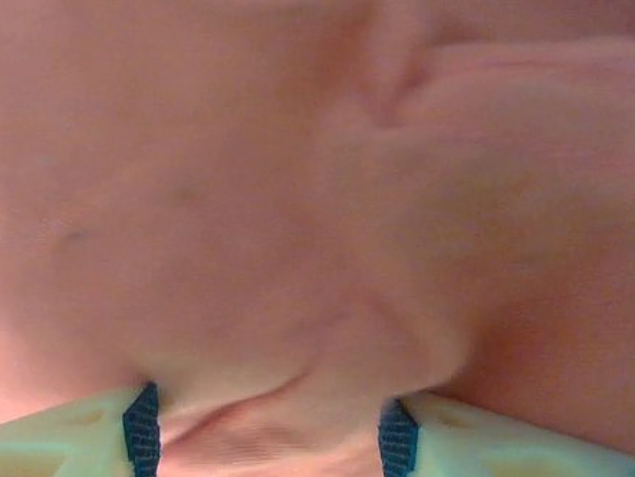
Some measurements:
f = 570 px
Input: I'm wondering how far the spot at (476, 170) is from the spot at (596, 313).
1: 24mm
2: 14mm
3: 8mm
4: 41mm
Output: 1: 24mm
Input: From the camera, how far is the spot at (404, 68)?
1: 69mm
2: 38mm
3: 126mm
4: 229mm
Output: 1: 69mm
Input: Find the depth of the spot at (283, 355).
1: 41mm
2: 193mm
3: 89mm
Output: 3: 89mm
